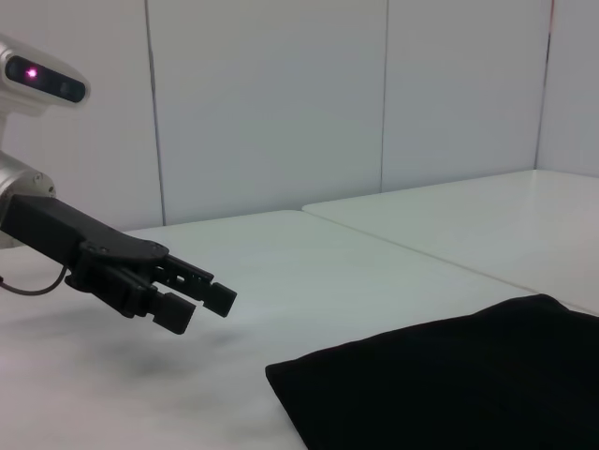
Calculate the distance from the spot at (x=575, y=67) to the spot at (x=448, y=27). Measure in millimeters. Roughly 289 mm
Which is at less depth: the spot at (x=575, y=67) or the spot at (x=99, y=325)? The spot at (x=99, y=325)
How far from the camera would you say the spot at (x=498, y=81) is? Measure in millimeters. Roughly 1070 mm
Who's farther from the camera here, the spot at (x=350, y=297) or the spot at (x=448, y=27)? The spot at (x=448, y=27)
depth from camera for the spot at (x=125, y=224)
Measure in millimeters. Roughly 773 mm
